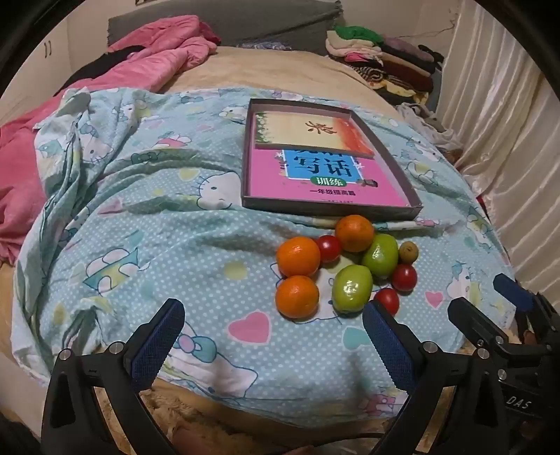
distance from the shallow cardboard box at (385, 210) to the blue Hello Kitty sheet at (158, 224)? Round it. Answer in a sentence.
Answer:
A straight line from the shallow cardboard box at (385, 210) to the blue Hello Kitty sheet at (158, 224) would be 0.25 m long.
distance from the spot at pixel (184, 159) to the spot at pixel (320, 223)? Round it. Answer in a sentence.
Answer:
A straight line from the spot at pixel (184, 159) to the spot at pixel (320, 223) would be 0.20 m long.
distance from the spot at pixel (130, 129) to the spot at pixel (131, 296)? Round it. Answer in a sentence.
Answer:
A straight line from the spot at pixel (130, 129) to the spot at pixel (131, 296) would be 0.34 m long.
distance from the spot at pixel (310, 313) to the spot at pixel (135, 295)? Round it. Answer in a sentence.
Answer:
A straight line from the spot at pixel (310, 313) to the spot at pixel (135, 295) would be 0.16 m long.
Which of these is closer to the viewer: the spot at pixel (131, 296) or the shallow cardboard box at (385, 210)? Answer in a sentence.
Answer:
Between the spot at pixel (131, 296) and the shallow cardboard box at (385, 210), the one more in the foreground is the spot at pixel (131, 296).
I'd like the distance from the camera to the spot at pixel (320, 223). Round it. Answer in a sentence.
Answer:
The depth of the spot at pixel (320, 223) is 0.23 m.
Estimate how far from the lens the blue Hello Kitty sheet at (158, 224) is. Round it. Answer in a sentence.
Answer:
The blue Hello Kitty sheet at (158, 224) is at a depth of 0.21 m.
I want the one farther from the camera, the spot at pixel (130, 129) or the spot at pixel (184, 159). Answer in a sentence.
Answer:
Between the spot at pixel (130, 129) and the spot at pixel (184, 159), the one lying at greater depth is the spot at pixel (130, 129).
